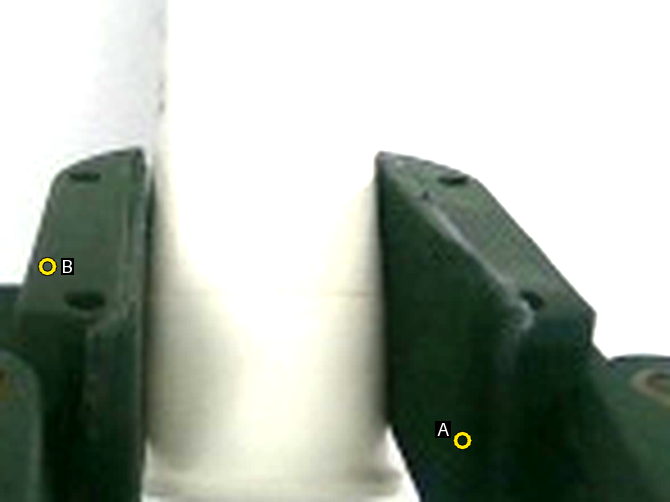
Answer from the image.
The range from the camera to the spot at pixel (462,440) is 8.5 cm.
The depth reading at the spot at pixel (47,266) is 8.0 cm.
